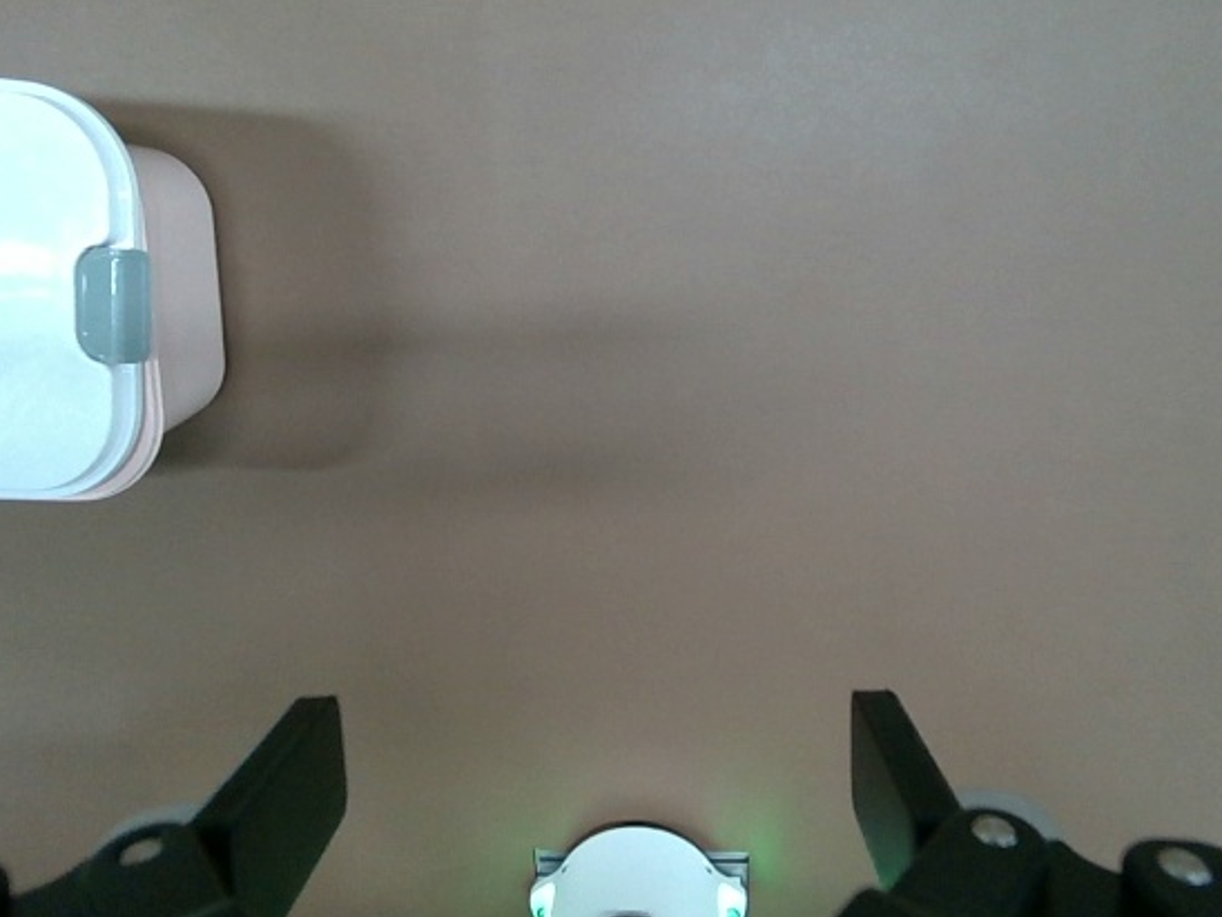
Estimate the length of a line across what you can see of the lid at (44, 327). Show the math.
Actual size: about 23.7 cm
Edge pixels: (44, 88), (44, 496)
Size in the image = 496 - 88 = 408 px
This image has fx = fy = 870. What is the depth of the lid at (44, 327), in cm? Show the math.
Depth = focal length * actual size / size in the image = 870 * 23.7 / 408 = 50.5 cm
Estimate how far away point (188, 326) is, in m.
0.574
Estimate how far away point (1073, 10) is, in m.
0.578
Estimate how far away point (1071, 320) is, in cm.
62.8
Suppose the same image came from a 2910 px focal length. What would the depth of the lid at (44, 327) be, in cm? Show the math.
Depth = focal length * actual size / size in the image = 2910 * 23.7 / 408 = 169.0 cm
